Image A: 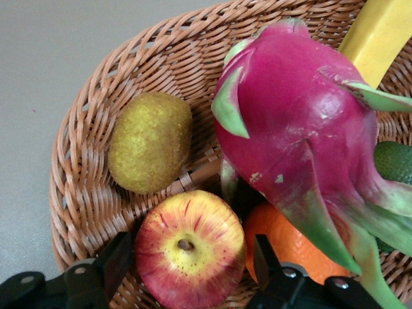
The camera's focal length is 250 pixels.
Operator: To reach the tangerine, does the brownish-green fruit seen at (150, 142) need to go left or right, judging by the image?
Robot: Right
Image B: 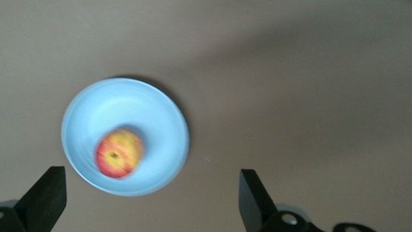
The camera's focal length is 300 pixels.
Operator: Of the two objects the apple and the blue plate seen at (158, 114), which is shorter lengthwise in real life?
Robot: The apple
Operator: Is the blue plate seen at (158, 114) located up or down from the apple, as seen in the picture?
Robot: Up
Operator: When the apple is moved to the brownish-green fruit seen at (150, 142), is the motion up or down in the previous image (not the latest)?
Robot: Up
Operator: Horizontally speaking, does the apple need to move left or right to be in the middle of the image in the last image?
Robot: Right
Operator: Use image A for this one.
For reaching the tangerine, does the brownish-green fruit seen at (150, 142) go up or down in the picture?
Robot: Down
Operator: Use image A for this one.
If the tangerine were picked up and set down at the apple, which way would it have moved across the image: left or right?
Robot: Left
